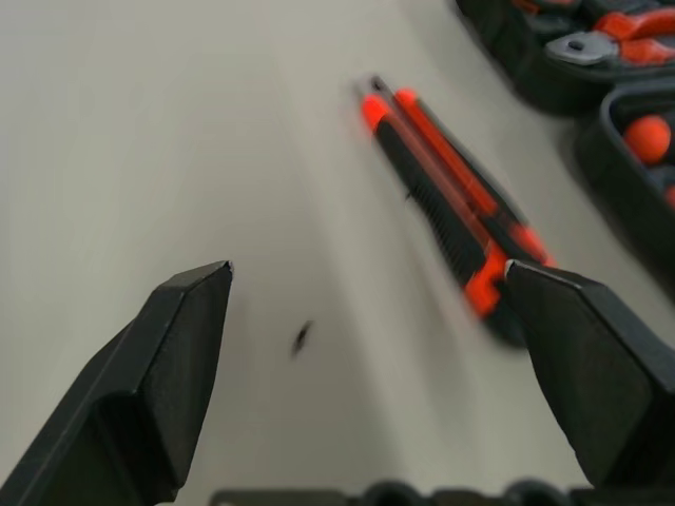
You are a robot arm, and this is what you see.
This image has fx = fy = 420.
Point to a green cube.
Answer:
not in the image
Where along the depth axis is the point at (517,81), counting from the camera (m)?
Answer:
roughly 0.219m
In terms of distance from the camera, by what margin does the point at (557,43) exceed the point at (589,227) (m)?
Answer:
roughly 0.036m
